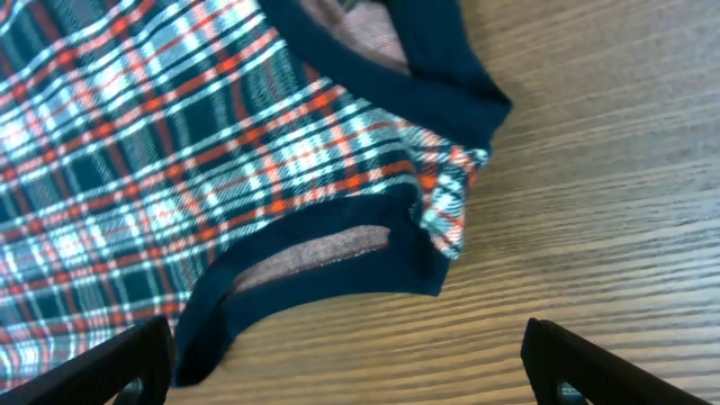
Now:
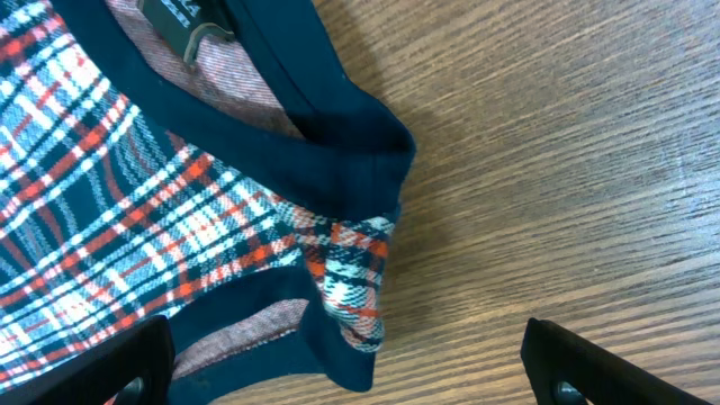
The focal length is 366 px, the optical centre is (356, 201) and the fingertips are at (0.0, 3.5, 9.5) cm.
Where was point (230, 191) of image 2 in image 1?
[345, 123]
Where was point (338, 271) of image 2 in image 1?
[448, 184]
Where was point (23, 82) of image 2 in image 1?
[190, 6]
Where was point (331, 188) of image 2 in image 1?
[456, 121]
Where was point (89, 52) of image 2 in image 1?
out of view
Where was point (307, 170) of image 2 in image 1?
[440, 104]
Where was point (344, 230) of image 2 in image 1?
[460, 152]
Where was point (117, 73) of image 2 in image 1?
[276, 10]
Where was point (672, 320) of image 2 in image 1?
[674, 270]
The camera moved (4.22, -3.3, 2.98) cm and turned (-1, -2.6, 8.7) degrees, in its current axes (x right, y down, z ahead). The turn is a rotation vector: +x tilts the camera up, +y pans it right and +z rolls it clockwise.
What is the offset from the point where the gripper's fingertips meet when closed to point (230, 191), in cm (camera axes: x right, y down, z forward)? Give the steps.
Match in image 1: (345, 123)
Lens distortion: small
Without the rotation = (345, 123) rotated by (1, 2.6, -8.7) degrees = (349, 118)
Parallax in x = 349 − 230 = 119 px
Pixels from centre = 349 − 356 = -7 px
Depth = (focal length × move right − pixels from centre × move ahead) ÷ parallax = (366 × 4.22 − (-7) × 2.98) ÷ 119 = (1544.52 − (-20.86)) ÷ 119 = 1565.38 ÷ 119 = 13.2 cm
Right of the camera = (x − centre x) × depth ÷ focal length = (230 − 356) × 13.2 ÷ 366 = -4.5 cm
Down from the camera = (y − centre y) × depth ÷ focal length = (191 − 201) × 13.2 ÷ 366 = -0.4 cm
Offset = (right, down, depth) − fingertips = (-4.5, -0.4, 13.2) − (0.0, 3.5, 9.5) = (-4.5, -3.9, 3.7) cm
Between the fingers? no
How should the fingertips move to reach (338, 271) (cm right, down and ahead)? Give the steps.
Match in image 1: (448, 184)
Lens distortion: small
Without the rotation = (448, 184) rotated by (1, 2.6, -8.7) degrees = (462, 162)
Parallax in x = 462 − 338 = 124 px
Pixels from centre = 462 − 356 = 106 px
Depth = (focal length × move right − pixels from centre × move ahead) ÷ parallax = (366 × 4.22 − 106 × 2.98) ÷ 124 = (1544.52 − 315.88) ÷ 124 = 1228.64 ÷ 124 = 9.9 cm
Right of the camera = (x − centre x) × depth ÷ focal length = (338 − 356) × 9.9 ÷ 366 = -0.5 cm
Down from the camera = (y − centre y) × depth ÷ focal length = (271 − 201) × 9.9 ÷ 366 = 1.9 cm
Offset = (right, down, depth) − fingertips = (-0.5, 1.9, 9.9) − (0.0, 3.5, 9.5) = (-0.5, -1.6, 0.4) cm
Between the fingers? maybe
